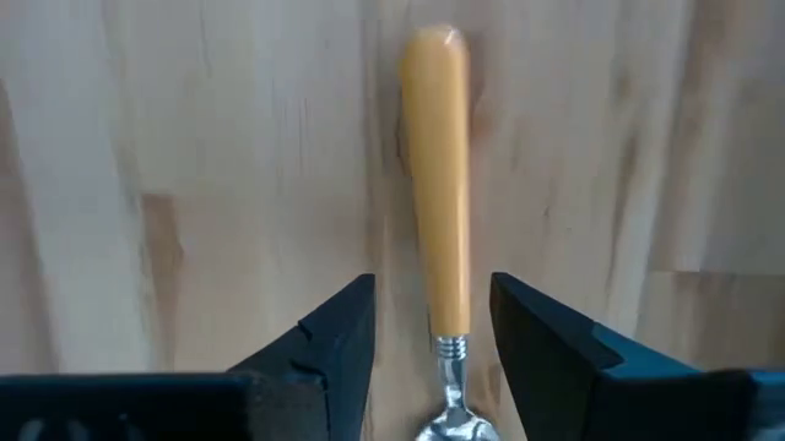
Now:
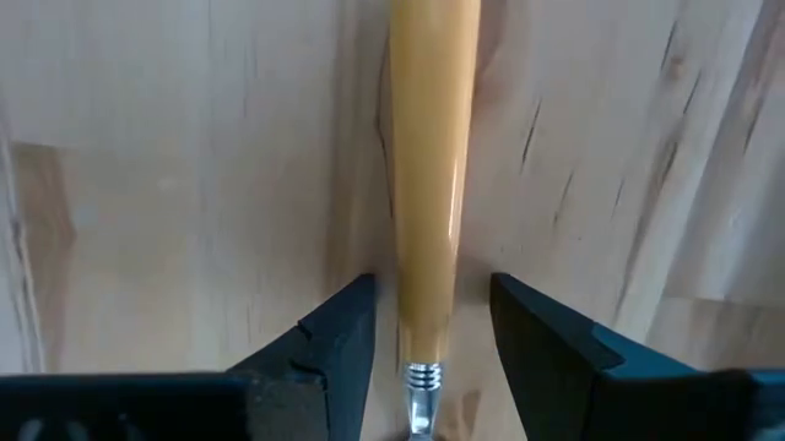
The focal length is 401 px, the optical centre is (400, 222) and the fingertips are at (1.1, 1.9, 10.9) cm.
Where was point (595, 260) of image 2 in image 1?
[584, 245]
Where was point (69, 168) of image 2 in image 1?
[180, 208]
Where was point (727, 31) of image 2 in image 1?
[659, 55]
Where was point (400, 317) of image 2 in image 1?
[429, 301]
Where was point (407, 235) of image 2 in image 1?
[428, 248]
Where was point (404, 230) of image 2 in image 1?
[425, 244]
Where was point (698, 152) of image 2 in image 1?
[656, 149]
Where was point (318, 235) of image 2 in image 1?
[359, 245]
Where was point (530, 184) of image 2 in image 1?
[522, 189]
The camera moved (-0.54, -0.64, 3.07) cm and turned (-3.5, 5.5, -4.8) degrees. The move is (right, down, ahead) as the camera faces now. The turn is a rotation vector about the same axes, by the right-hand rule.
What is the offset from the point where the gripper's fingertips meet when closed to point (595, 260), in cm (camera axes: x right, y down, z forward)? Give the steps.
In image 1: (584, 245)
Lens distortion: small
Without the rotation = (584, 245) rotated by (3.5, -5.5, 4.8) degrees = (537, 233)
Disparity in x = 537 - 595 = -58 px
Pixels from centre = 537 - 400 = 137 px
Depth = (focal length * move right - pixels from centre * move ahead) / disparity = (401 * (-0.54) - 137 * 3.07) / (-58) = (-216.54 - 420.59) / (-58) = -637.13 / (-58) = 11.0 cm
Right of the camera = (x - centre x) * depth / focal length = (595 - 400) * 11.0 / 401 = 5.3 cm
Down from the camera = (y - centre y) * depth / focal length = (260 - 222) * 11.0 / 401 = 1.0 cm
From the fingertips = (right, down, depth) - fingertips = (5.3, 1.0, 11.0) - (1.1, 1.9, 10.9) = (4.2, -0.9, 0.1) cm
Is that point where the fingertips would close? maybe
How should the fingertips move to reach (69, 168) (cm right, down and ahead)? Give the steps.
In image 1: (180, 208)
Lens distortion: small
Without the rotation = (180, 208) rotated by (3.5, -5.5, 4.8) degrees = (129, 160)
Disparity in x = 129 - 69 = 60 px
Pixels from centre = 129 - 400 = -271 px
Depth = (focal length * move right - pixels from centre * move ahead) / disparity = (401 * (-0.54) - (-271) * 3.07) / 60 = (-216.54 - (-831.97)) / 60 = 615.43 / 60 = 10.3 cm
Right of the camera ~ -8.7 cm
Down from the camera ~ -1.4 cm
From the fingertips = (right, down, depth) - fingertips = (-8.7, -1.4, 10.3) - (1.1, 1.9, 10.9) = (-9.8, -3.3, -0.6) cm
Is that point where the fingertips would close? no
